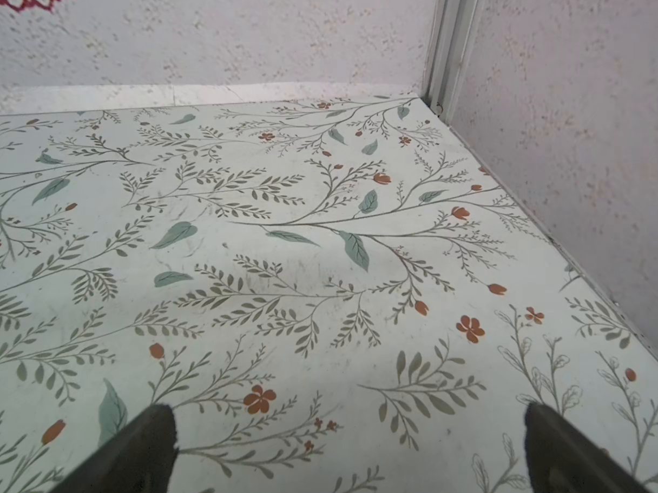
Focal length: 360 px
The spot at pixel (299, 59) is 2.6 centimeters above the tabletop.
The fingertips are 8.8 centimeters off the tabletop.
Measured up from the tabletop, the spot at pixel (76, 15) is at 7.2 centimeters.
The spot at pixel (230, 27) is 6.1 centimeters above the tabletop.
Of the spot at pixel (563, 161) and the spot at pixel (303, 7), the spot at pixel (563, 161) is lower.
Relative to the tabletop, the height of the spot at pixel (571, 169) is 1.9 centimeters.
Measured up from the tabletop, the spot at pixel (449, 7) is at 9.2 centimeters.
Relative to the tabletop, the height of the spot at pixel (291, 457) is 0.0 centimeters.
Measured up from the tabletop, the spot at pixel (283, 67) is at 1.8 centimeters.
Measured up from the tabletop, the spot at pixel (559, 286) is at 0.0 centimeters.
